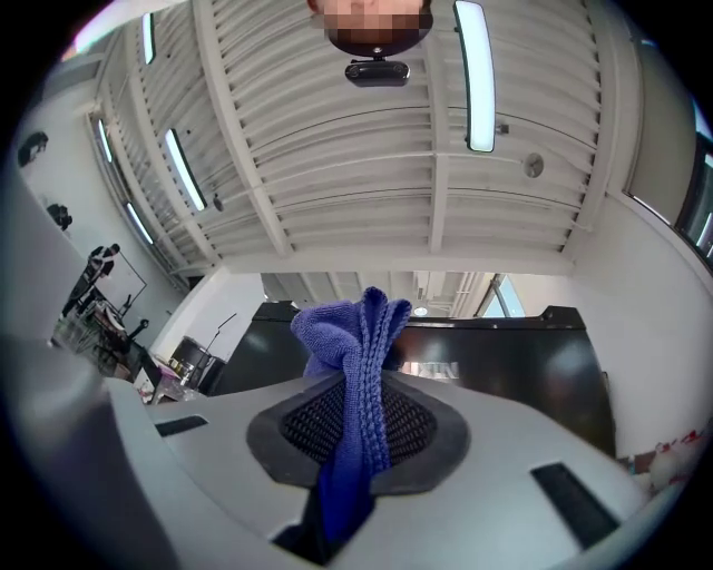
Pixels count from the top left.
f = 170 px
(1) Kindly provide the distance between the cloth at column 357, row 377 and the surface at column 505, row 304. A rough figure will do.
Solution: Around 4.8m.
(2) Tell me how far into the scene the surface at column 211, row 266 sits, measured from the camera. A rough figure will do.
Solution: Around 2.6m.
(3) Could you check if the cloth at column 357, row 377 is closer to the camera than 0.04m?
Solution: No.
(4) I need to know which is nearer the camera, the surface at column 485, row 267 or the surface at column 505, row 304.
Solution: The surface at column 485, row 267.
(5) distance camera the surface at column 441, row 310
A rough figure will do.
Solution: Around 5.8m.
